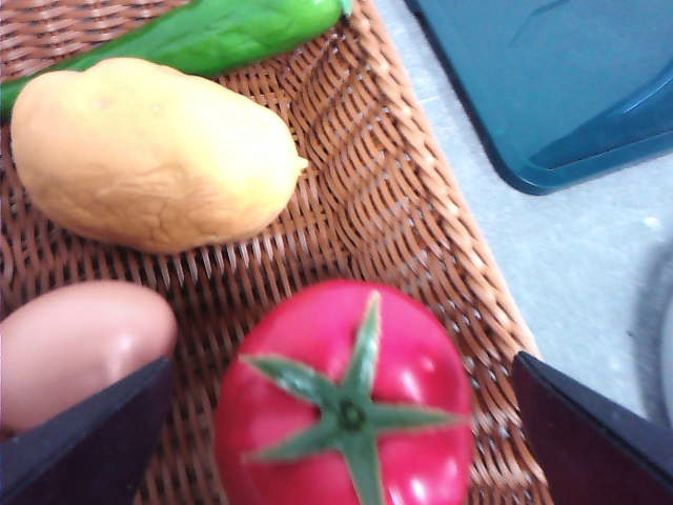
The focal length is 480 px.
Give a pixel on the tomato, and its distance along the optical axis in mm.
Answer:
(347, 404), 123 mm

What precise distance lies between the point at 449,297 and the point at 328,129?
93mm

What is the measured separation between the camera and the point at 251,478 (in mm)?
122

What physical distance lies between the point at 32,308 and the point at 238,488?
83 millimetres

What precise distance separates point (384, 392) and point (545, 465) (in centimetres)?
4.1

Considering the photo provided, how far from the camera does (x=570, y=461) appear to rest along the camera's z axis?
9.6 cm

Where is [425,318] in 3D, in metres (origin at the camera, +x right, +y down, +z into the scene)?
(0.024, 0.020, 0.144)

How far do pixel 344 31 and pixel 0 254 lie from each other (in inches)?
6.33

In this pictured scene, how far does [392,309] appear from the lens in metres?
0.14

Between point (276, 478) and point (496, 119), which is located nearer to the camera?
point (276, 478)

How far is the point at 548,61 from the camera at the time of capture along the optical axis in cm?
28.8

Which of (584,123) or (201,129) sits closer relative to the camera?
(201,129)

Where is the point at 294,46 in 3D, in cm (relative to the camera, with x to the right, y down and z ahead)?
(-2.0, -8.4, 19.5)

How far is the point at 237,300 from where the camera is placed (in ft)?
0.65

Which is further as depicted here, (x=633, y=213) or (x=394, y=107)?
(x=633, y=213)

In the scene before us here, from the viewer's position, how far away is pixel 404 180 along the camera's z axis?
18.2 centimetres

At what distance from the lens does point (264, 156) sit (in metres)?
0.17

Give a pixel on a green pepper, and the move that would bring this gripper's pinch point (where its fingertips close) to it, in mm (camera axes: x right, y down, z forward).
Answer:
(211, 32), offset (-52, -116, 63)

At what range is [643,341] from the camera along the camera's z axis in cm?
24.0
